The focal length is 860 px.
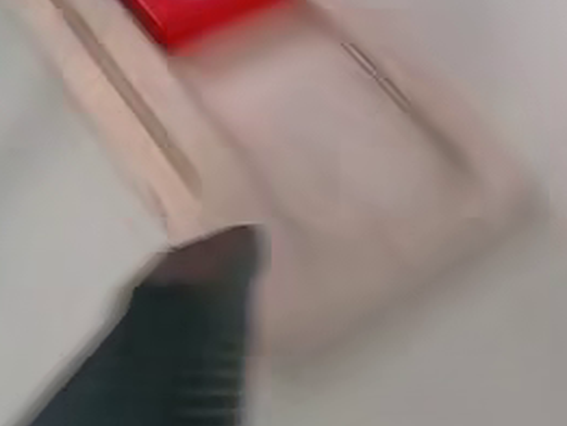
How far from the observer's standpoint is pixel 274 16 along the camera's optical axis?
184 millimetres

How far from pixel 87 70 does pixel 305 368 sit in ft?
0.27

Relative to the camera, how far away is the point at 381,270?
0.15 meters

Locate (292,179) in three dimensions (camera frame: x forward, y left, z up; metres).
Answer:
(0.161, -0.002, 0.006)

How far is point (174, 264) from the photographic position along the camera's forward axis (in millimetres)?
89

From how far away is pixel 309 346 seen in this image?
0.14 meters

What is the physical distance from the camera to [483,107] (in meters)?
0.17

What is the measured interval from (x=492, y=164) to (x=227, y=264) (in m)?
0.08

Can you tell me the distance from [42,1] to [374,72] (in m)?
0.07

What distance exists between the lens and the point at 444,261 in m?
0.15

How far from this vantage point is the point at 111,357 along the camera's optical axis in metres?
0.08

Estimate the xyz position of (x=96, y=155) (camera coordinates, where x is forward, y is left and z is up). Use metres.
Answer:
(0.171, 0.035, 0.011)

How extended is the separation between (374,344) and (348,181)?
35mm

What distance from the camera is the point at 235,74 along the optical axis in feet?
0.58

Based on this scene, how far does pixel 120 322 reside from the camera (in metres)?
0.08

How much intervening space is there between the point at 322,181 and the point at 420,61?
3.5 centimetres

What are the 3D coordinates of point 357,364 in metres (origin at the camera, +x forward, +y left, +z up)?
(0.135, -0.012, -0.024)
